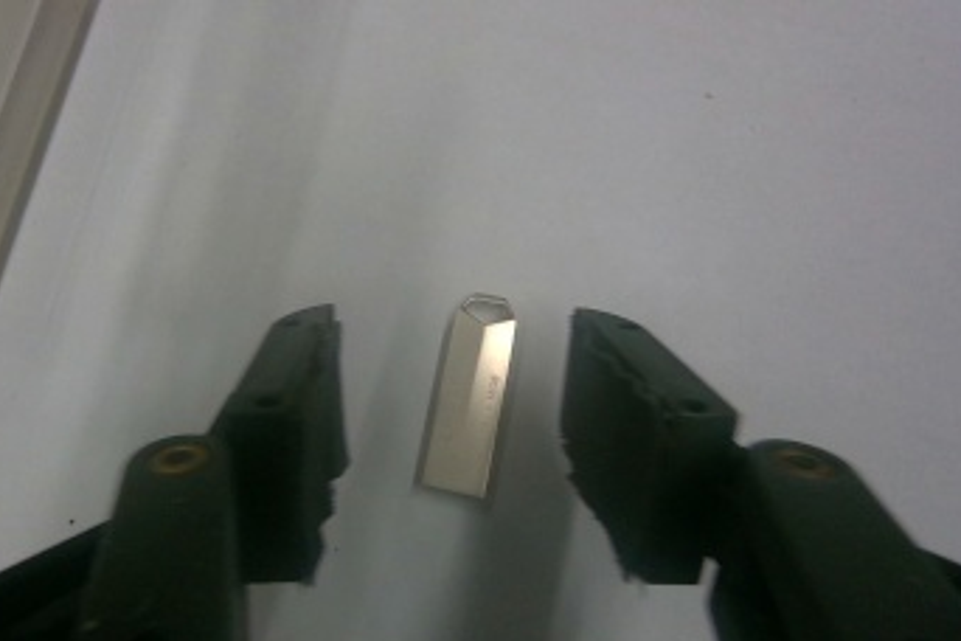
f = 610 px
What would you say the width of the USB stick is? 1.4 centimetres.
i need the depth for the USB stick 11.9 centimetres.
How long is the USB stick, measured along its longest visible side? 3.9 centimetres.
